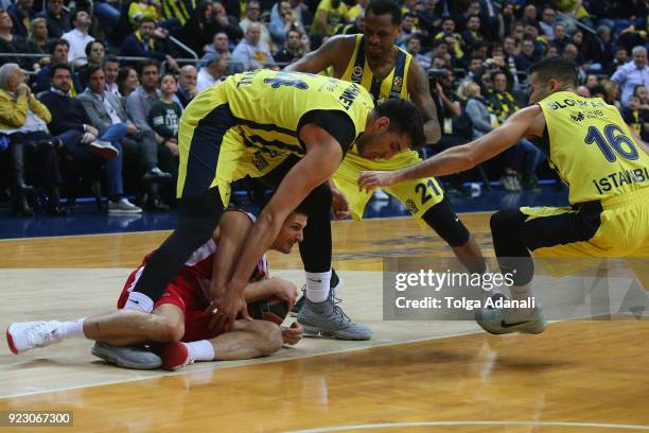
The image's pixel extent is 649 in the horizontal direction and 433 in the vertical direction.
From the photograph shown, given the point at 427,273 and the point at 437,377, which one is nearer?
the point at 437,377

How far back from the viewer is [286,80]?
545cm

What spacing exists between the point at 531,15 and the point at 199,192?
1658 cm

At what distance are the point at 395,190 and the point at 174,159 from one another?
22.5ft

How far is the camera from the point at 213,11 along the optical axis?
16.0 m

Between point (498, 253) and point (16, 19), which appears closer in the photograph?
point (498, 253)

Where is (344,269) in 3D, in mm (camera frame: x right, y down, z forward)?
(143, 383, 8281)

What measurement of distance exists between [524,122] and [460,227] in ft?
4.10

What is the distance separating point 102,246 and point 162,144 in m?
3.52

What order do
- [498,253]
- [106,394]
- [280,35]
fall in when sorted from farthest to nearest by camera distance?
[280,35], [498,253], [106,394]

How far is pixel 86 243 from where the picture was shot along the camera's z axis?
991cm

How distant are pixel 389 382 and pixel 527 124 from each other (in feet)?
4.94

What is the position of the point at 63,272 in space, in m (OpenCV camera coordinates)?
(-1.87, 0.40, 8.10)

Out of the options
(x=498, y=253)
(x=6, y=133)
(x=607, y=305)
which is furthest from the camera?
(x=6, y=133)

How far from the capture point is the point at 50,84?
12.6 meters

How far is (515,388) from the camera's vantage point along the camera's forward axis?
15.2ft

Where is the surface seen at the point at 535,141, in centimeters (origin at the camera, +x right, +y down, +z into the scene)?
(106, -38, 573)

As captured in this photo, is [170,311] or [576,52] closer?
[170,311]

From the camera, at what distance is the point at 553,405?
434cm

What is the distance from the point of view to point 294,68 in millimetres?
6855

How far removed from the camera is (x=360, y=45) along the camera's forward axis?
7055 mm

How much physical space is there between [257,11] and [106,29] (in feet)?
7.97

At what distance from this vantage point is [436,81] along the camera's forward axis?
15.4 metres
